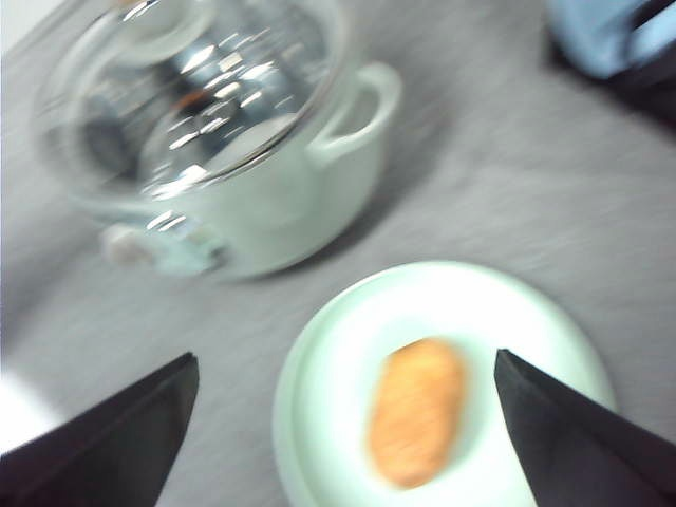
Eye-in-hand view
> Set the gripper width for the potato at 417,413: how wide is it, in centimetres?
Approx. 5.0 centimetres.
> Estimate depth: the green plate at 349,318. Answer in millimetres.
Approx. 354 millimetres.
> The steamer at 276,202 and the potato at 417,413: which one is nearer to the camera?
The potato.
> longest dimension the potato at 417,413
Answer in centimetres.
Approx. 8.7 centimetres.
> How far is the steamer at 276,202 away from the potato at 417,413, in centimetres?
Approx. 15.9 centimetres.
